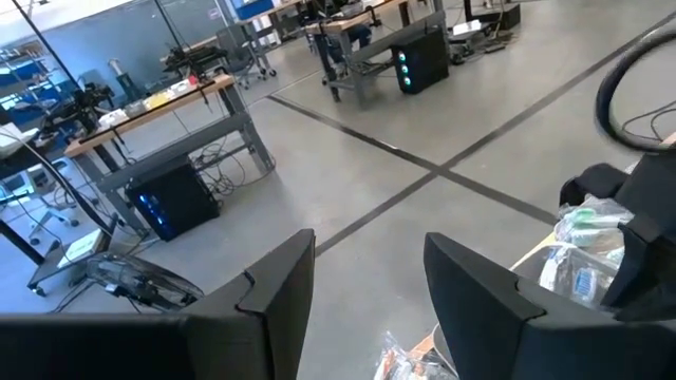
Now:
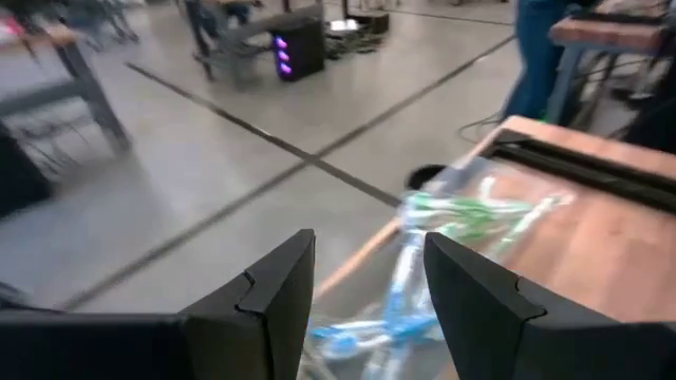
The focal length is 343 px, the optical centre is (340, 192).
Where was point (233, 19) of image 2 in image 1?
[356, 42]
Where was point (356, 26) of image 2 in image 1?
[481, 26]
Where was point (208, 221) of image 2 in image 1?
[341, 234]
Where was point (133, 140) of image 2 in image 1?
[276, 163]
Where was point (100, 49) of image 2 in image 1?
[249, 87]
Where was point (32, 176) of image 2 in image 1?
[206, 197]
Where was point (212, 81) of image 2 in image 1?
[339, 103]
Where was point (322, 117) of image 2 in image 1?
[448, 126]
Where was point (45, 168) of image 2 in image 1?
[214, 190]
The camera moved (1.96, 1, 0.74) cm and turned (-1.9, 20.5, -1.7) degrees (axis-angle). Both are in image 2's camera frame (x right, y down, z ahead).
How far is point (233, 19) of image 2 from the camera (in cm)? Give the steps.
Same point in image 1: (356, 42)
Lens distortion: small
Without the rotation = (356, 42) rotated by (1.9, -20.5, 1.7) degrees = (234, 19)
Disparity in x = 234 − 233 = 1 px, too small to triangulate
Depth ≈ 345.9 cm
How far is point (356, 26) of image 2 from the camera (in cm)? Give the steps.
Same point in image 1: (481, 26)
Lens distortion: small
Without the rotation = (481, 26) rotated by (1.9, -20.5, 1.7) degrees = (357, 28)
Disparity in y = 28 − 26 = 2 px, too small to triangulate
Depth ≈ 423.6 cm
